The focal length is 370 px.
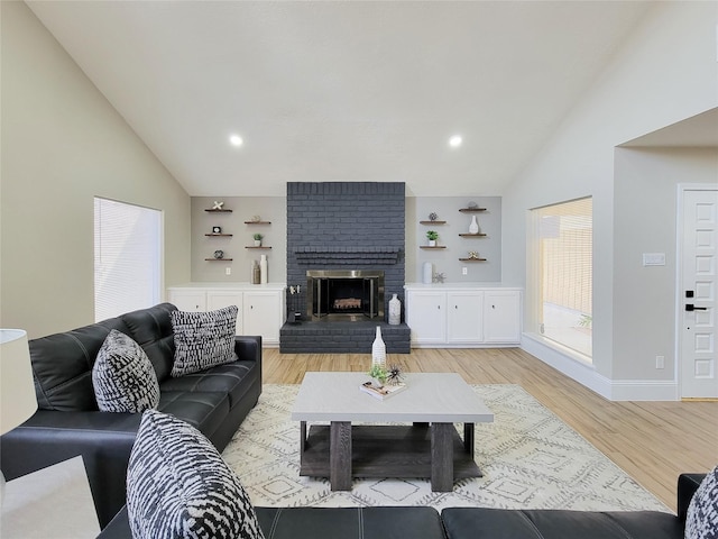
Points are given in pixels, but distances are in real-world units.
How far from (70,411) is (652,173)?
4.75 meters

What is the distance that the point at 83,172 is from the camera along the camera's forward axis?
11.8ft

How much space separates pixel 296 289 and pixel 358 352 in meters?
1.37

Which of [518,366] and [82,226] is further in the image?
[518,366]

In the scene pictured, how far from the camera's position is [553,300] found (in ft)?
16.4

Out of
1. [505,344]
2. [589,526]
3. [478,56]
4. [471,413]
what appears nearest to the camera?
[589,526]

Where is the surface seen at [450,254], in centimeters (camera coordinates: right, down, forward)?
(146, -24, 594)

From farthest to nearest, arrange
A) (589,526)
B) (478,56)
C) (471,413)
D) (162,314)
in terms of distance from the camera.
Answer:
1. (478,56)
2. (162,314)
3. (471,413)
4. (589,526)

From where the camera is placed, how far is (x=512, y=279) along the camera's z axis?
5.57 metres

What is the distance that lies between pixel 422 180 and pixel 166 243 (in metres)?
3.74

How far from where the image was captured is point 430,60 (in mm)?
3504

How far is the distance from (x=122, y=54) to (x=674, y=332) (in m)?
5.78

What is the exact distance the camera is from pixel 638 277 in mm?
3486

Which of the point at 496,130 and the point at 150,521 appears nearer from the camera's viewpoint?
the point at 150,521

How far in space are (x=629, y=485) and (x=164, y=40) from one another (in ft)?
15.9

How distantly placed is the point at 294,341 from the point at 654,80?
464cm

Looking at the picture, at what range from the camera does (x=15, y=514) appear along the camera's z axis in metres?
1.89

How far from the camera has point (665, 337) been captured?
3.51m

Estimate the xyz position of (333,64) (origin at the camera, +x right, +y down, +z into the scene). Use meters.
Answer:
(-0.24, -1.96, 3.56)

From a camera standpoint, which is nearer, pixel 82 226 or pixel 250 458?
pixel 250 458

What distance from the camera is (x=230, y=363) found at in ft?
9.89

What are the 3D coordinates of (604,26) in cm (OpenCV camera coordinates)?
(209, -207, 317)

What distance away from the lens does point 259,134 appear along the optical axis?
4480mm
